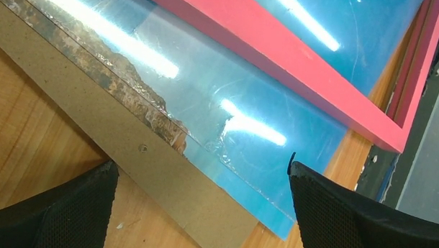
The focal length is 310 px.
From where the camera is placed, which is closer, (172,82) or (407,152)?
(172,82)

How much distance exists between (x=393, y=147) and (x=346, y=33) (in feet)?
0.420

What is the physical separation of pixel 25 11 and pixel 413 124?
1.357 ft

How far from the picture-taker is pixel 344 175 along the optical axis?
0.997 ft

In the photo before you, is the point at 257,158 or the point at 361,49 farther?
the point at 361,49

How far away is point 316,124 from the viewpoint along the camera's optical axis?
24.5 centimetres

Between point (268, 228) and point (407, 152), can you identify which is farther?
point (407, 152)

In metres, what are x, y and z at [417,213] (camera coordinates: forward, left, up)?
(0.457, -0.282, -0.128)

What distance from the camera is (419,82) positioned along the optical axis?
1.046 ft

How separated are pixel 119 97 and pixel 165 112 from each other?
2.6 cm

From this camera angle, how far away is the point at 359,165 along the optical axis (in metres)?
0.320

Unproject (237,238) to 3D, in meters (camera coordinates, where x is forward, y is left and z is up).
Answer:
(0.214, -0.012, -0.079)

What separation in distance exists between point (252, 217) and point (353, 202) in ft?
0.431

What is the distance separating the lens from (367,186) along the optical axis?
0.343 metres

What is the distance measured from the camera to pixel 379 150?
346 millimetres

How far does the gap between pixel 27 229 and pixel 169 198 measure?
0.333 feet

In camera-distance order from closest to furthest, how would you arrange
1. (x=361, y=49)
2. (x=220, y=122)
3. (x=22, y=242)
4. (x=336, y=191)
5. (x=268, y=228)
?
1. (x=22, y=242)
2. (x=336, y=191)
3. (x=220, y=122)
4. (x=268, y=228)
5. (x=361, y=49)

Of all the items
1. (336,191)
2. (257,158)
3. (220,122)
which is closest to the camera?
(336,191)

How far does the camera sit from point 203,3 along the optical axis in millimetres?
140

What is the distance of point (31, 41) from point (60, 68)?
0.046 feet

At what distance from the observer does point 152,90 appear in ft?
0.490

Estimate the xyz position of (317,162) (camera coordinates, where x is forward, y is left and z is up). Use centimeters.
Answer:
(25.7, -7.9, -3.2)

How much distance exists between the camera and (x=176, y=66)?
6.13 inches
